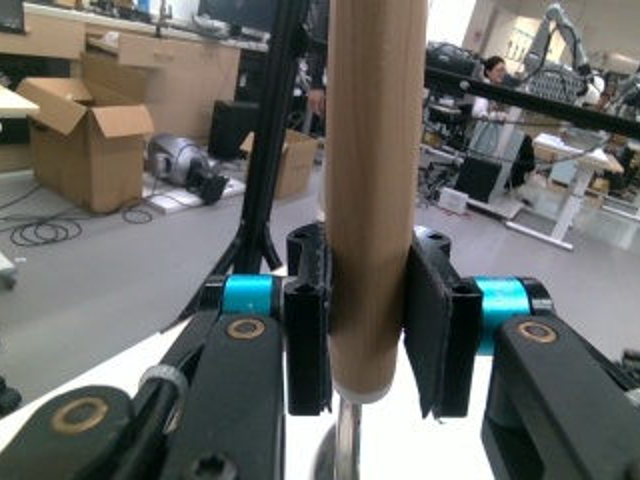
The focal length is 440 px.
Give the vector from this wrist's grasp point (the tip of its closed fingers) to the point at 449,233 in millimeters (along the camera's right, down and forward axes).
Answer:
(848, -54, 2768)

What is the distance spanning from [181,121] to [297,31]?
6.238 feet

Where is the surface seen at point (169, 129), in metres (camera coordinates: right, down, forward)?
(-1.004, -0.738, 2.887)

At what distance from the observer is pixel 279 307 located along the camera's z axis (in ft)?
0.272

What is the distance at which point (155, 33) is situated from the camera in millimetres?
2561

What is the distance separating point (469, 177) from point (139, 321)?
2.815 metres

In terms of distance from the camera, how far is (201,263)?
1916 millimetres

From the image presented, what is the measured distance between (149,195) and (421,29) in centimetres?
247.8

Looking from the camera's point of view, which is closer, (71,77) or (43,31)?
(43,31)

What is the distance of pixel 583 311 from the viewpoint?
225.6 cm

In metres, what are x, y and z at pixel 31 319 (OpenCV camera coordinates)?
(-0.926, 0.254, 1.387)

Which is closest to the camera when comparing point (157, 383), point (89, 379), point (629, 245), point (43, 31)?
point (157, 383)

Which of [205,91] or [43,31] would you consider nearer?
[43,31]

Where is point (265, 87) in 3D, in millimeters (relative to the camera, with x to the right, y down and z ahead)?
(-175, -489, 1386)

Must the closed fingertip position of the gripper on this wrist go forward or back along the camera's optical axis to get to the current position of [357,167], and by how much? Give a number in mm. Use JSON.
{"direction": "back", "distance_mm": 26}

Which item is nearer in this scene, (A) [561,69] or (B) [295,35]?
(B) [295,35]

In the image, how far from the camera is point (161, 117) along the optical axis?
109.84 inches

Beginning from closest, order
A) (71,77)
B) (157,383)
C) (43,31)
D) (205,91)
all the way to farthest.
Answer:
1. (157,383)
2. (43,31)
3. (71,77)
4. (205,91)

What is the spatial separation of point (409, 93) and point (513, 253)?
298.4cm

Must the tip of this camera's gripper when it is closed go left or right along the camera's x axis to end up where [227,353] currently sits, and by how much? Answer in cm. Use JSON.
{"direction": "left", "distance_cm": 2.4}

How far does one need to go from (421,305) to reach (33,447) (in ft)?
0.221

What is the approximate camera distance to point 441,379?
0.081 meters

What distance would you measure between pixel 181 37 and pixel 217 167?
2.943 ft

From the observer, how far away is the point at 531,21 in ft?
13.665

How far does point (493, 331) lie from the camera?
7.8 centimetres

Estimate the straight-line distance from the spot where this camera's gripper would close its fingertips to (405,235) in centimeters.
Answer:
2.3

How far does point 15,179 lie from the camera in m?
2.255
